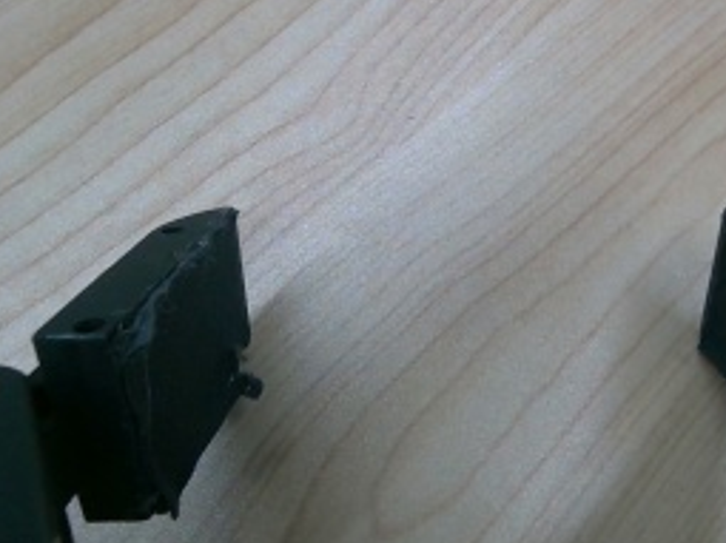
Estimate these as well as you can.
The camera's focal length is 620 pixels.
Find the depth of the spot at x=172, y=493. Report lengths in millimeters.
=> 74
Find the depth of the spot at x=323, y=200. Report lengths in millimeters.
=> 113
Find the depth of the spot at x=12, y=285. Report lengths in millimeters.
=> 112
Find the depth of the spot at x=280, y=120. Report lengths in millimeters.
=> 121
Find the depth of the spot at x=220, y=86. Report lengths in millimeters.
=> 126
